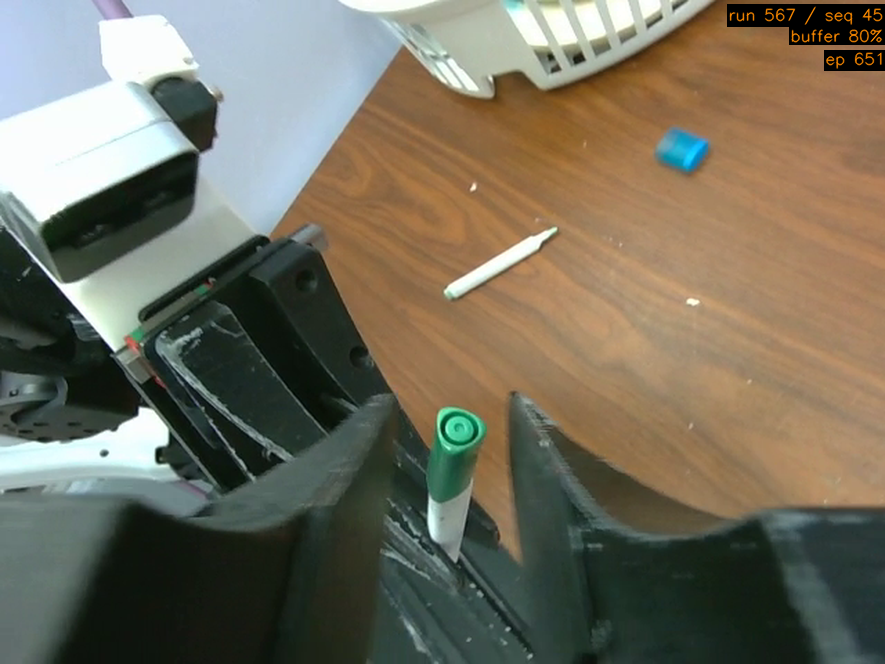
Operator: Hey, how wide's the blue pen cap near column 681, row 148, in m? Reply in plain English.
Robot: Maybe 0.037 m.
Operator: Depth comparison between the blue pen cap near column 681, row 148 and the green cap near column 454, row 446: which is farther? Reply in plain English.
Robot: The blue pen cap, by depth.
